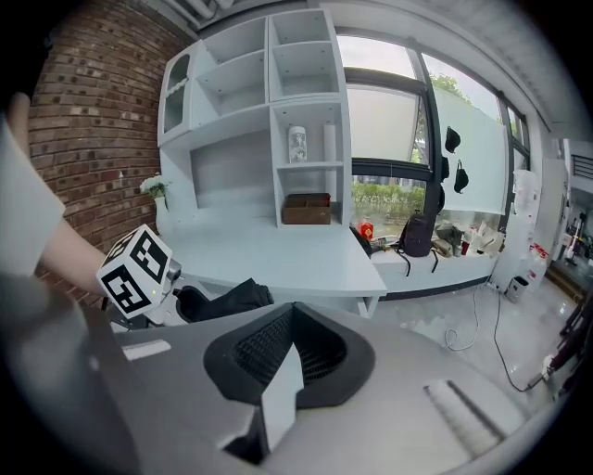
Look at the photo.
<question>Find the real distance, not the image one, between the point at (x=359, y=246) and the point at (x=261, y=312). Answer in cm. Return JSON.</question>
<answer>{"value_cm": 36.9}</answer>
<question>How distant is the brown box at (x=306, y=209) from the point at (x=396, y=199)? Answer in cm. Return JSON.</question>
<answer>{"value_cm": 114.8}</answer>
